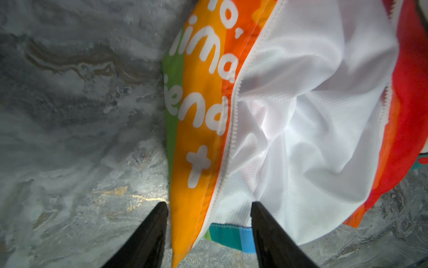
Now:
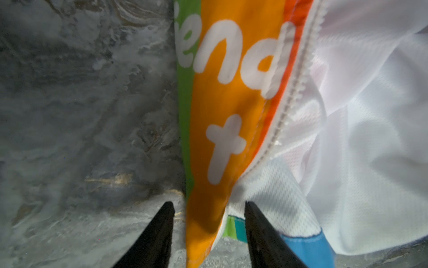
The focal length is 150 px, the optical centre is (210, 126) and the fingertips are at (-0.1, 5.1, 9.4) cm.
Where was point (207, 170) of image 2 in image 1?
[187, 181]
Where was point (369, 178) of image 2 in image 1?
[304, 184]
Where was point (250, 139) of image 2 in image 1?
[213, 159]
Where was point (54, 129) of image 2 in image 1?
[72, 155]
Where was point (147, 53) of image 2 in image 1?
[141, 101]
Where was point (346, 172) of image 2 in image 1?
[286, 180]
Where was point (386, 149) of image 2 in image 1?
[314, 163]
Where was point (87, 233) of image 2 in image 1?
[89, 235]
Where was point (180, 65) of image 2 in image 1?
[168, 112]
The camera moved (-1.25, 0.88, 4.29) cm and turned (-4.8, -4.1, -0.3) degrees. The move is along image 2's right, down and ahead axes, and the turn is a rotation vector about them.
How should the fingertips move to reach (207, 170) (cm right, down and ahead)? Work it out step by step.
Same point in image 1: (187, 181)
Lens distortion: small
Corrected for the turn = (187, 181) rotated by (4.8, 4.1, 0.3) degrees = (198, 167)
Shift in x = 198 - 207 = -9 px, too small to triangulate
Estimated depth ~ 8.2 cm
Right of the camera ~ -0.2 cm
Down from the camera ~ 2.2 cm
From the fingertips = (right, down, depth) - fingertips = (-0.2, 2.2, 8.2) - (-0.1, 5.1, 9.4) = (-0.1, -2.9, -1.2) cm
Between the fingers? no
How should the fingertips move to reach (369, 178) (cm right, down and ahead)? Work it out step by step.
Same point in image 1: (304, 184)
Lens distortion: small
Corrected for the turn = (304, 184) rotated by (4.8, 4.1, 0.3) degrees = (316, 173)
Shift in x = 316 - 369 = -53 px
Pixels from centre = 316 - 210 = 106 px
Depth = (focal length * move right - pixels from centre * move ahead) / shift = (150 * (-1.25) - 106 * 4.29) / (-53) = (-187.5 - 454.74) / (-53) = -642.24 / (-53) = 12.1 cm
Right of the camera ~ 12.9 cm
Down from the camera ~ 3.9 cm
From the fingertips = (right, down, depth) - fingertips = (12.9, 3.9, 12.1) - (-0.1, 5.1, 9.4) = (13.0, -1.2, 2.7) cm
Between the fingers? no
